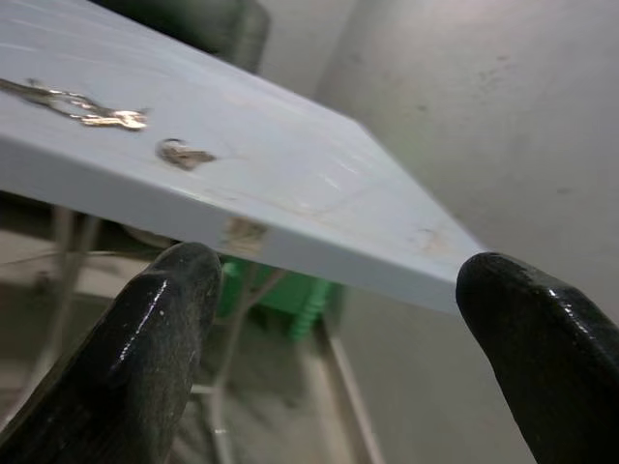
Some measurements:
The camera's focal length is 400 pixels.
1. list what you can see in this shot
A white table with small metal key-like items on it, a green object underneath, a plain wall, and two black gripper fingers.
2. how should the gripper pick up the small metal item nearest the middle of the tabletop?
Pinch it gently from above.
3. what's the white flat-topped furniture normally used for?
It's a table, used for putting things on or working at.
4. Quick one: depth of the keys located at (x=93, y=107)?
Around 340 millimetres.
5. The point at (x=156, y=353) is how far from the keys located at (x=93, y=107)?
Around 348 millimetres.
